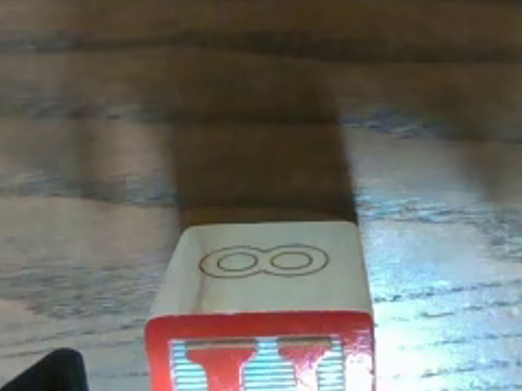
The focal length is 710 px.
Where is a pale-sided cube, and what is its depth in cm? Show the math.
Position in the image: (259, 329)
Edge pixels: (151, 365), (373, 358)
Size in the image = √((373 − 151)² + (365 − 358)²) = 222 px
True size ≈ 2.9 cm
Depth = focal length × true size ÷ size in the image = 710 × 2.9 ÷ 222 = 9.3 cm
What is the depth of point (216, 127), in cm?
11.6
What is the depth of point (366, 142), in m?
0.12
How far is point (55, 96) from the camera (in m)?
0.11
